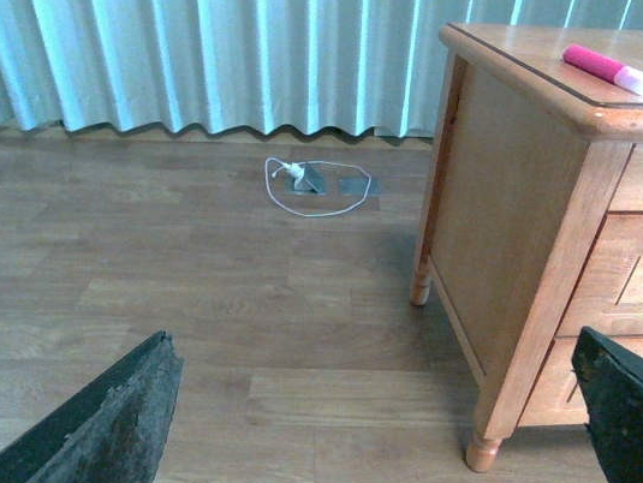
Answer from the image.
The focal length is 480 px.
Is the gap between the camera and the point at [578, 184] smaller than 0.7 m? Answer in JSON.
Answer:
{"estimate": true}
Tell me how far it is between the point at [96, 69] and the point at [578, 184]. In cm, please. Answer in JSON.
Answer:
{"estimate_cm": 162.7}
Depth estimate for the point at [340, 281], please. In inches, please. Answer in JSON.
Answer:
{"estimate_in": 41.0}
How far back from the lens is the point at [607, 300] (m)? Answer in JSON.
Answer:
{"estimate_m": 0.482}
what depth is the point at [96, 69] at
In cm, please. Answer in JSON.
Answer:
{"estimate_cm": 160.1}
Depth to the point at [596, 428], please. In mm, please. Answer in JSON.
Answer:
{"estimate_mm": 91}
